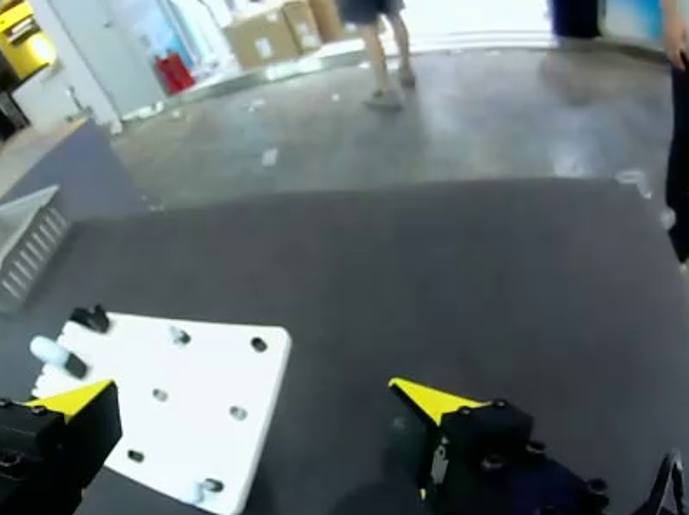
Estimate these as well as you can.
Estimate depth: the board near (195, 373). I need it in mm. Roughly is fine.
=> 286 millimetres
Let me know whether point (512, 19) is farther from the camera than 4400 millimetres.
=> No
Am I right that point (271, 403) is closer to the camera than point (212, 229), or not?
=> Yes
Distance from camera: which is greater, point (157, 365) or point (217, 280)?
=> Point (217, 280)
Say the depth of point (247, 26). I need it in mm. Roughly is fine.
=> 2584 millimetres
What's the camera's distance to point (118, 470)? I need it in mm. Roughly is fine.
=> 231 millimetres
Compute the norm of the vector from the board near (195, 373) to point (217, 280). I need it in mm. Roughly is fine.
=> 111 millimetres
